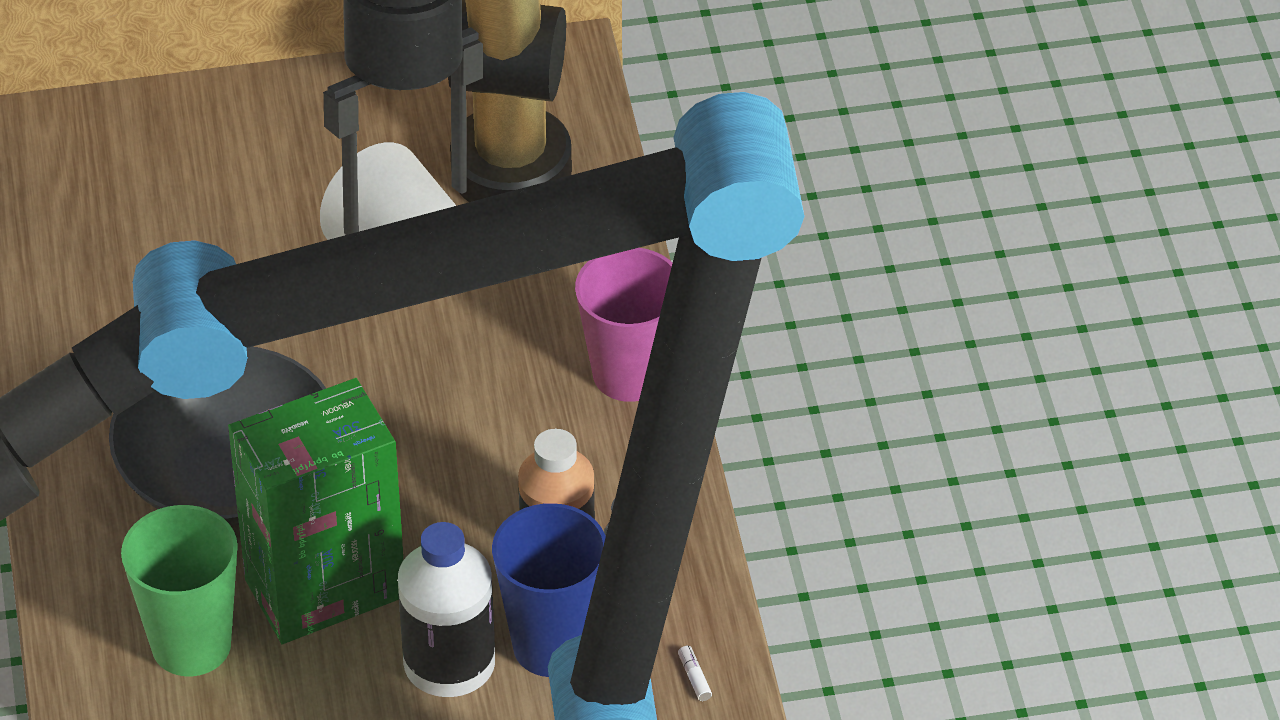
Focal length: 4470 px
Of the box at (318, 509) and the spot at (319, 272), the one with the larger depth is the box at (318, 509).
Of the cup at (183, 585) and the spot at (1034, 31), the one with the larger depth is the spot at (1034, 31).
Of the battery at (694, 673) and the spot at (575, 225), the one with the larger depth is the battery at (694, 673).
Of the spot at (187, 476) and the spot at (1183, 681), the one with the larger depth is the spot at (1183, 681).
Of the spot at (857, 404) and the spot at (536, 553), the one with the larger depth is the spot at (857, 404).
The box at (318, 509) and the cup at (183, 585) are 0.14 metres apart.
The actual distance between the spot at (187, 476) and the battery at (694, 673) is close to 0.42 metres.
